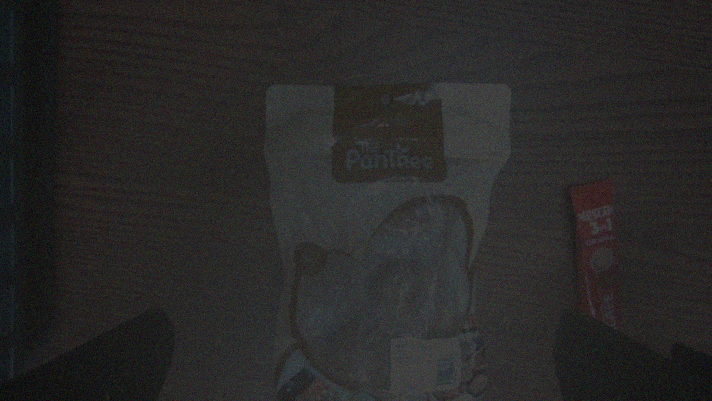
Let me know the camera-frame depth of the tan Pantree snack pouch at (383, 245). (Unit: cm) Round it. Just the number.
23
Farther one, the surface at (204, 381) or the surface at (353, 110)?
surface at (204, 381)
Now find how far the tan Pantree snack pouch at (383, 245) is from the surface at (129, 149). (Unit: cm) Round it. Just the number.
18
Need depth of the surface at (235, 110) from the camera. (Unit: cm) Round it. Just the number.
23
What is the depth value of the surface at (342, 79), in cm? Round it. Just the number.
23
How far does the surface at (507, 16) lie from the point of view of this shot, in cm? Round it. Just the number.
23
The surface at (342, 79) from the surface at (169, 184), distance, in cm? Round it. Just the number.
13
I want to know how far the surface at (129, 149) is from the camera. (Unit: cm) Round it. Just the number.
23
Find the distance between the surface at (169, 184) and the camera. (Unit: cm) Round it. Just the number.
24
